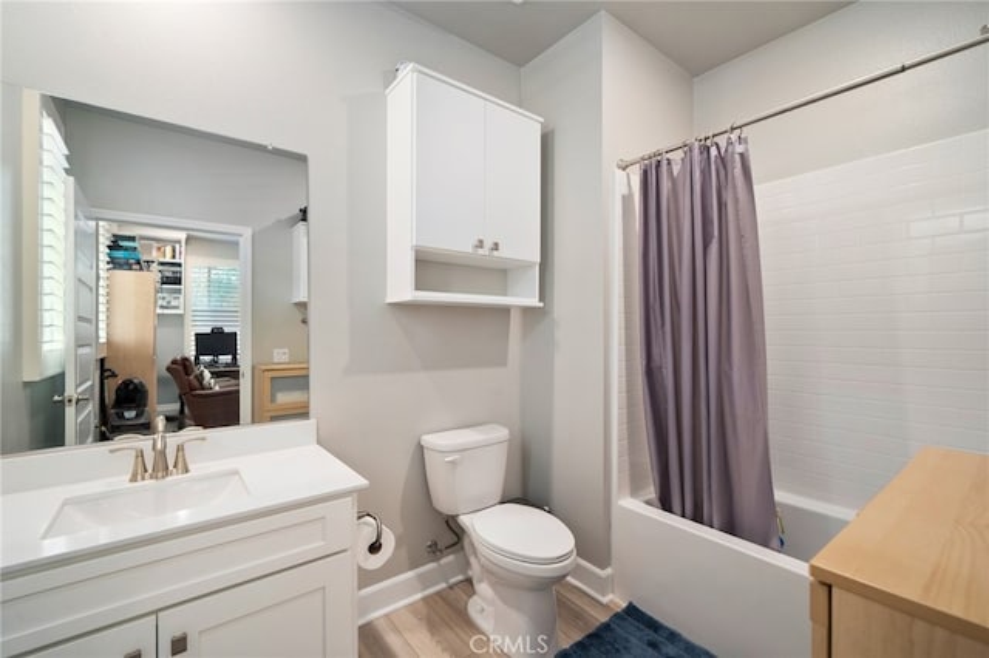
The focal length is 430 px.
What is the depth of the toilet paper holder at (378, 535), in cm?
159.1
